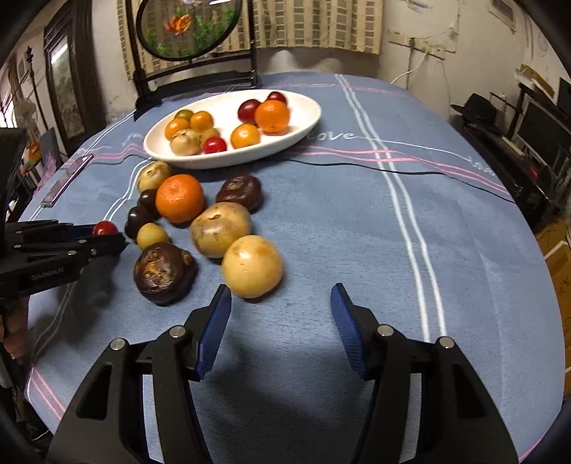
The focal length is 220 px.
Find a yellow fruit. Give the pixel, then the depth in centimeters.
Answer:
(252,266), 11.7 centimeters

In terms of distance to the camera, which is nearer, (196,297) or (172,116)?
(196,297)

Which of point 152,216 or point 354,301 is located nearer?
point 354,301

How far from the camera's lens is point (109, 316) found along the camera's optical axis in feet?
0.40

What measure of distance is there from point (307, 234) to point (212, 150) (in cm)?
14.1

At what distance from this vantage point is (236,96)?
34.6 centimetres

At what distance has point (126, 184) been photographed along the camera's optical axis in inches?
9.06

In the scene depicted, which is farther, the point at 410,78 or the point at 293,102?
the point at 410,78

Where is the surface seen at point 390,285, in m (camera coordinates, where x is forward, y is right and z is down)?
(0.131, 0.072, 0.035)

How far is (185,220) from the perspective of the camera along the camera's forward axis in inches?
6.80

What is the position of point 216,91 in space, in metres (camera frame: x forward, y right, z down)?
(0.494, -0.183, -0.391)

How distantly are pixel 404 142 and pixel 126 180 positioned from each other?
1.239 feet

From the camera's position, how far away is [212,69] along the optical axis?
915 millimetres

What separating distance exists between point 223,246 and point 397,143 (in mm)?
250

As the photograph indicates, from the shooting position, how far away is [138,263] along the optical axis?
0.13m

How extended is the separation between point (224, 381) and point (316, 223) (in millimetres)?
130

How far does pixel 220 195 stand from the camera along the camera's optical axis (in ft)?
0.59

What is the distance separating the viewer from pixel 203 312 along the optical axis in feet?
0.29
